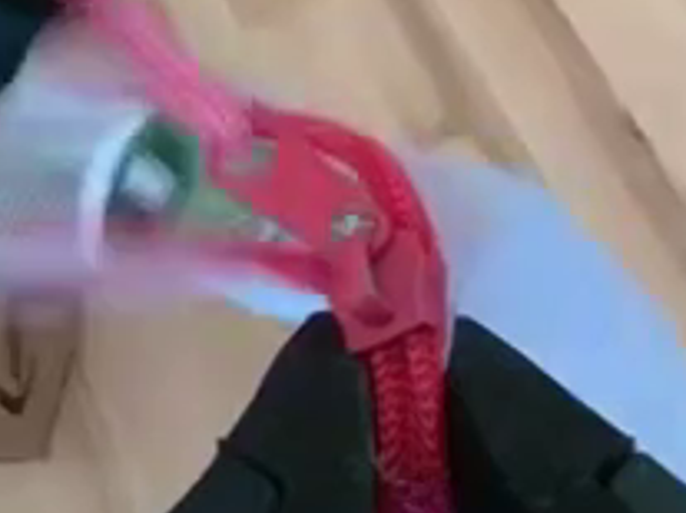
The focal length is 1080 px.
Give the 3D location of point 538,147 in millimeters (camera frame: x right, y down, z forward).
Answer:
(84, -48, 466)

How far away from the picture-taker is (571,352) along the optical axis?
1.405 feet

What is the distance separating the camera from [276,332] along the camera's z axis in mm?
482

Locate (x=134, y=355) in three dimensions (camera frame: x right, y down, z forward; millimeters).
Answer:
(-98, 46, 499)

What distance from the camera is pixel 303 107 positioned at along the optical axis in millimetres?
505

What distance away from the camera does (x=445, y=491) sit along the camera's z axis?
9.7cm

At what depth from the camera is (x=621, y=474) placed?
7.9 centimetres

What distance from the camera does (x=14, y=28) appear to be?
131 millimetres

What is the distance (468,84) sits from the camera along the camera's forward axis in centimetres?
48.2

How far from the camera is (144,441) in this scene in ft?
1.599

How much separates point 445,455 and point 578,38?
404mm

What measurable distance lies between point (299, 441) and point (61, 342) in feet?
1.427

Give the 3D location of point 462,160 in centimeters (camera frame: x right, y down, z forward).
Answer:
(5.2, -4.3, 47.5)

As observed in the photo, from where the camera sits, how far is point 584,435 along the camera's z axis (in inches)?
3.35
